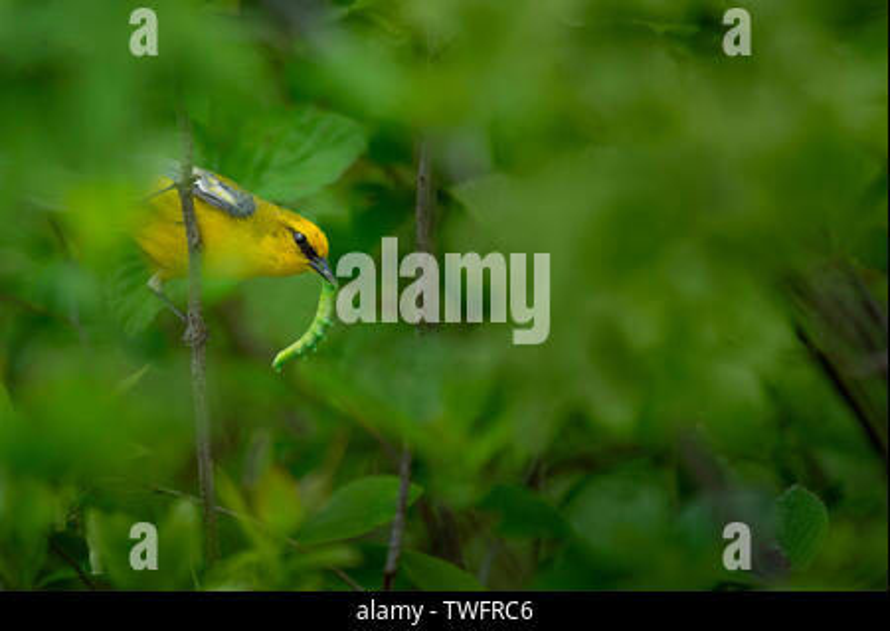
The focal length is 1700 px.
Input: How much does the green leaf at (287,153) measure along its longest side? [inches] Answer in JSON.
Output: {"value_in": 2.6}
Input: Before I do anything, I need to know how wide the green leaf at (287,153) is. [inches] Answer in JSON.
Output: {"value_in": 1.5}
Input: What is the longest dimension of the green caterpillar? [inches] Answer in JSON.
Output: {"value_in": 1.6}
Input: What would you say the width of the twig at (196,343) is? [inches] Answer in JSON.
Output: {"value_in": 0.2}
